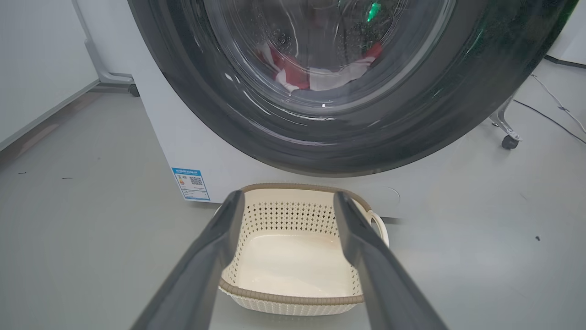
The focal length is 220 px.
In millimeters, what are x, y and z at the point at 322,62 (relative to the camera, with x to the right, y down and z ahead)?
(52, -201, 385)

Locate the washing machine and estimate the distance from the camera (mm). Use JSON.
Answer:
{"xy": [183, 146], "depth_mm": 444}

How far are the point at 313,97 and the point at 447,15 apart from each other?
0.663 feet

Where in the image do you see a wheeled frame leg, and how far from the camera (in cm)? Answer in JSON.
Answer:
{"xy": [506, 138], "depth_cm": 88.9}

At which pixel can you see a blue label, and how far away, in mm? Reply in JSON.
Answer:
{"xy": [192, 183], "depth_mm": 517}

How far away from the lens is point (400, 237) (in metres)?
0.55

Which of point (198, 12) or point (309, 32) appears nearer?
point (198, 12)

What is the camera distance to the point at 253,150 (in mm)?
378

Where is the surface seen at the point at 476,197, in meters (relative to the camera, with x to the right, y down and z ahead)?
(0.569, 0.062, 0.675)

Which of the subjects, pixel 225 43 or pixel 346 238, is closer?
pixel 346 238

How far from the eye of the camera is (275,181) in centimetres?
48.8

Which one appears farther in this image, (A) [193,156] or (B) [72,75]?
(B) [72,75]

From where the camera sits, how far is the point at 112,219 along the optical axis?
0.54 m

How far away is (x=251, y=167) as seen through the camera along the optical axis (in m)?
0.47

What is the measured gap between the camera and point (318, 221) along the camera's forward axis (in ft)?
1.69

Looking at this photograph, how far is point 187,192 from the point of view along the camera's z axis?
0.54 metres

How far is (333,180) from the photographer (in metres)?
0.48

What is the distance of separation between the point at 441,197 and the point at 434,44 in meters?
0.53

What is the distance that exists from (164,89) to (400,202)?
529 millimetres

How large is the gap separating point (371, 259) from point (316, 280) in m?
0.44
